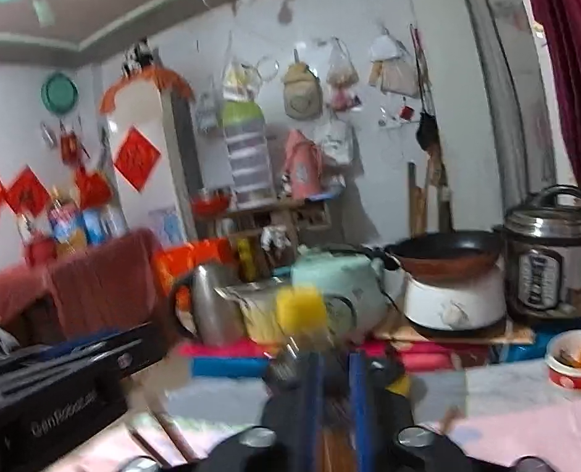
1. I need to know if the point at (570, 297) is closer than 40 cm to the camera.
No
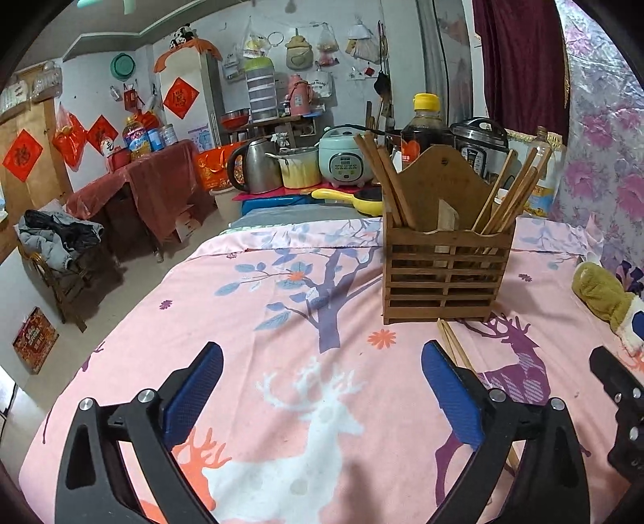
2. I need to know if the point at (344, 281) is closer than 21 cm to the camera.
No
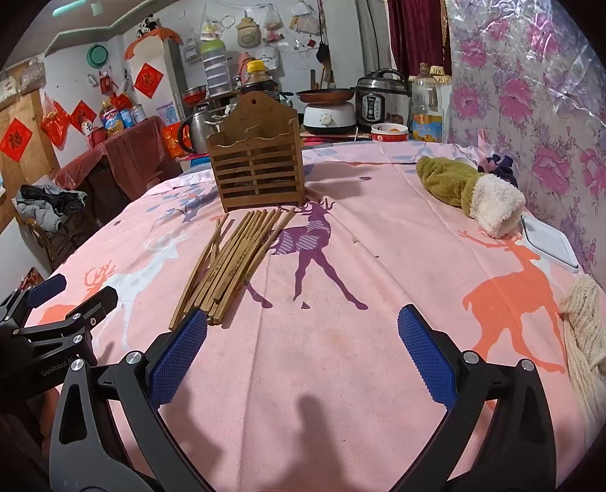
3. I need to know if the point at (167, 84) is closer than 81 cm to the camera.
No
